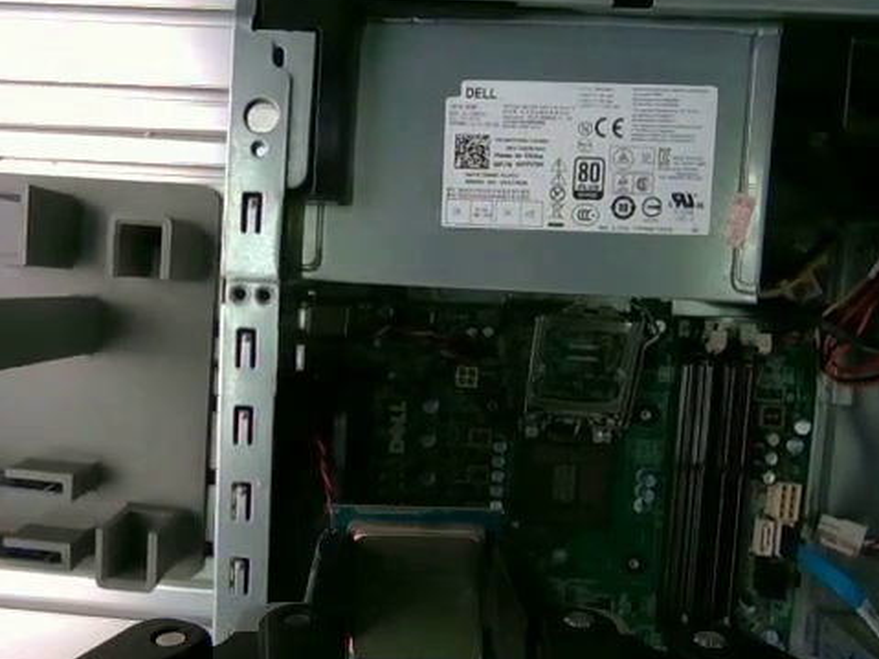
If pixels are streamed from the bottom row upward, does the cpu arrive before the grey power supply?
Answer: Yes
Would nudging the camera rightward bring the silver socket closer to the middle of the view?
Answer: Yes
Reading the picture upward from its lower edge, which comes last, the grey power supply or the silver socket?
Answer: The grey power supply
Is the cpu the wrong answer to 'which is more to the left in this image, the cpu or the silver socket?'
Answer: No
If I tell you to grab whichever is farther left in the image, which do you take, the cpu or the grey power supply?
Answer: The cpu
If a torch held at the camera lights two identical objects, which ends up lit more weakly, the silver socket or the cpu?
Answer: The silver socket
